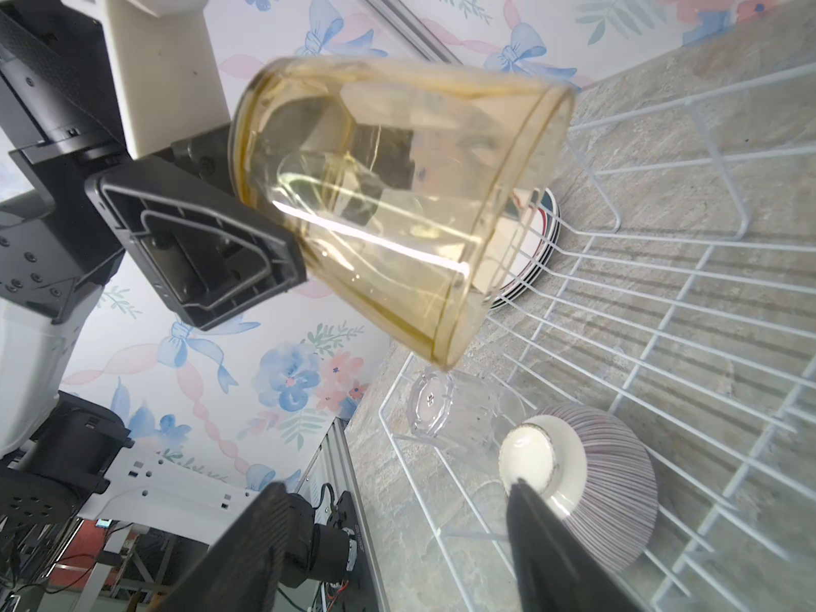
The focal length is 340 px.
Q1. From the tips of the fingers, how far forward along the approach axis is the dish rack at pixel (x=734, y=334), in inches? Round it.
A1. around 6 inches

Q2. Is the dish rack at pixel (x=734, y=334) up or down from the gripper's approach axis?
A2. down

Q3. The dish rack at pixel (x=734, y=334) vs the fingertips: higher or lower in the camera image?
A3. higher

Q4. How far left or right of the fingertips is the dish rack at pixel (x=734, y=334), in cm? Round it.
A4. 24 centimetres to the right

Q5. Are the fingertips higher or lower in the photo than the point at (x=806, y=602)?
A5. higher

